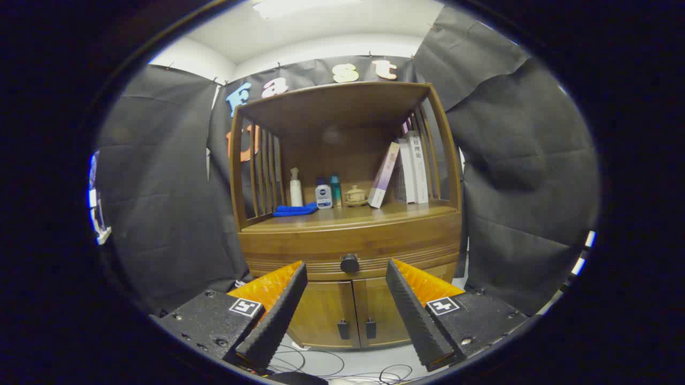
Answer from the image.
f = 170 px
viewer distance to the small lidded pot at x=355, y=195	24.6 inches
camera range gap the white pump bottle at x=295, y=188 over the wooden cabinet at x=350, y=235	12.3 inches
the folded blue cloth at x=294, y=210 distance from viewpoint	22.2 inches
